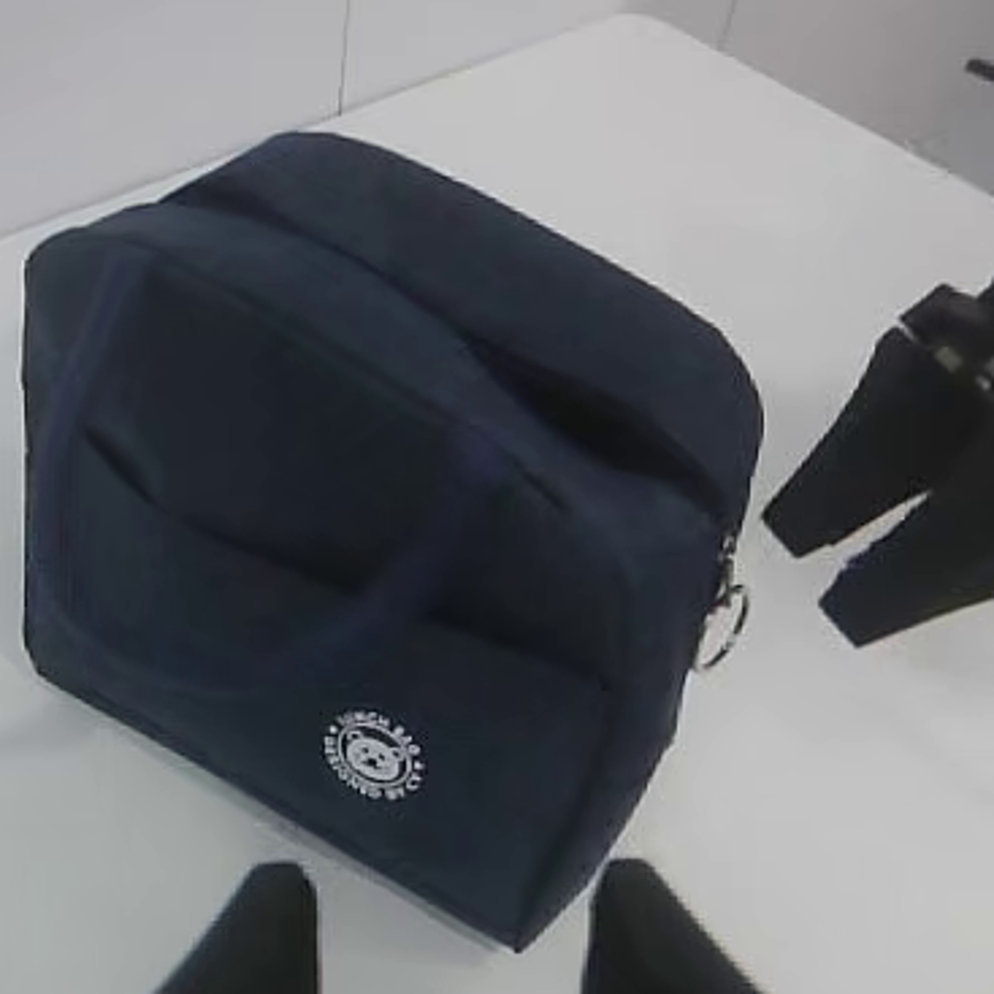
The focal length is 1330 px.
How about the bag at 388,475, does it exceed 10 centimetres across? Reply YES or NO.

YES

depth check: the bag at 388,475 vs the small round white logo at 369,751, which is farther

the small round white logo

